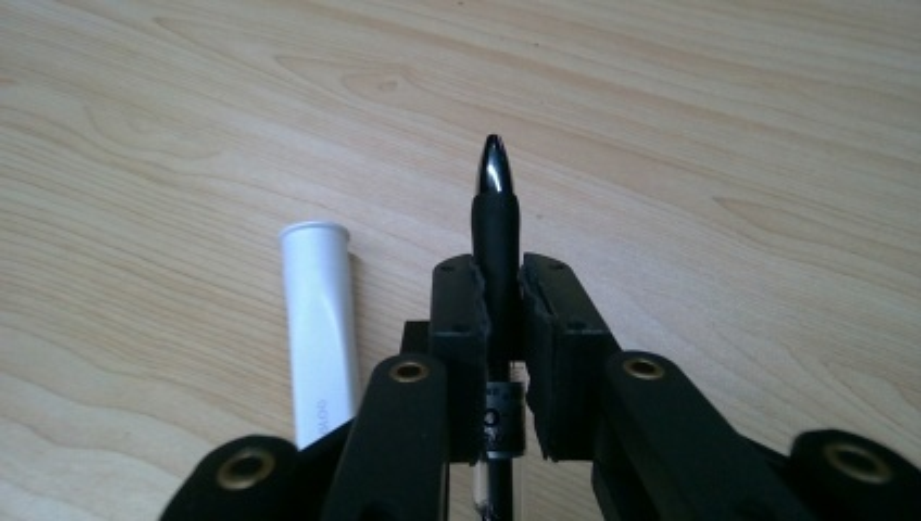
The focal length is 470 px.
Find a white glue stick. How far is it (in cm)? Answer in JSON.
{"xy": [316, 242], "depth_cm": 16.8}
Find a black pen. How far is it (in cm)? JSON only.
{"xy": [494, 213], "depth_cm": 9.8}
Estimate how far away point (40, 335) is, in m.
0.182
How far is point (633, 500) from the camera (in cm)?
6.7
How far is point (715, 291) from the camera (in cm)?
18.3
